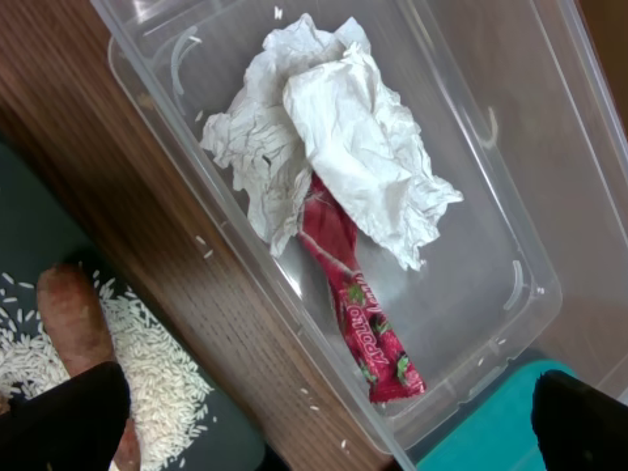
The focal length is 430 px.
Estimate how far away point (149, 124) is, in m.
0.23
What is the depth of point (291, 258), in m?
0.26
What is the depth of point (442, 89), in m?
0.29
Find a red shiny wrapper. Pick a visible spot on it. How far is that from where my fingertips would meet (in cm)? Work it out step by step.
Where the fingertips would meet: at (330, 387), depth ≈ 9.5 cm
Red shiny wrapper: at (329, 229), depth ≈ 24.4 cm
Forward = object depth − fingertip depth = 24.4 − 9.5 = 14.9 cm
Right of the fingertips ≈ -0.3 cm
Down from the fingertips ≈ -3.8 cm
Straight-line distance = √(forward² + right² + down²) = √(14.9² + (-0.3)² + (-3.8)²) = 15.4 cm
